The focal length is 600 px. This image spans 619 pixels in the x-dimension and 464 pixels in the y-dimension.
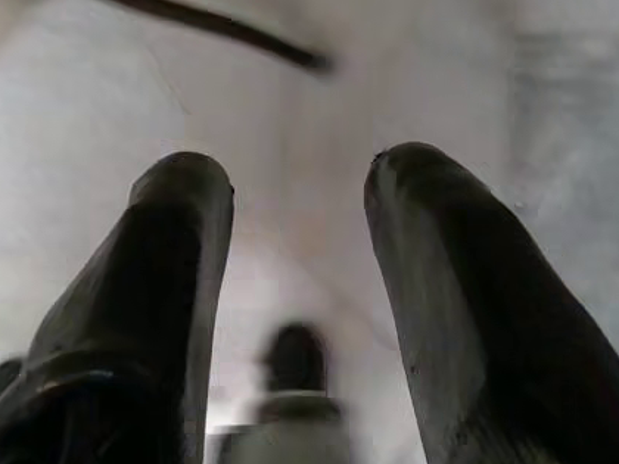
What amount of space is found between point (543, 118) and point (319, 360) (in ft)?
1.282

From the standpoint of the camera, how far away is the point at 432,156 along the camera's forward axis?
9.4cm

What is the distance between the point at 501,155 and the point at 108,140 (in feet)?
1.472

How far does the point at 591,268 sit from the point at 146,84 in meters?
0.545

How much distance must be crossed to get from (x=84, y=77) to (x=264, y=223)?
0.886 ft

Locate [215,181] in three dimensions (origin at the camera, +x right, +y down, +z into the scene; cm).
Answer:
(-1.5, -0.8, 9.0)

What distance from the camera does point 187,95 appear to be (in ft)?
2.195

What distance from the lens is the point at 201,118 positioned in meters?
0.667

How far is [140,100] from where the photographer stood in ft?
2.187

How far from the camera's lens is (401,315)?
9.0 cm

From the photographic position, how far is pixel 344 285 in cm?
66.3

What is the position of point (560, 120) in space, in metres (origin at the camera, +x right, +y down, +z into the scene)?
(0.300, -0.135, 0.726)

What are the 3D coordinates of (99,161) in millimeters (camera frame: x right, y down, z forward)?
(-240, -80, 660)

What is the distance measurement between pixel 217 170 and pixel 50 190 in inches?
24.81

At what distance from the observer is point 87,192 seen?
65.7 centimetres

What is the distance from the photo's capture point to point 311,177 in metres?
0.667

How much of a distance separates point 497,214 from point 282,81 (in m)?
0.629

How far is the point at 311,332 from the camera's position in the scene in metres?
0.659
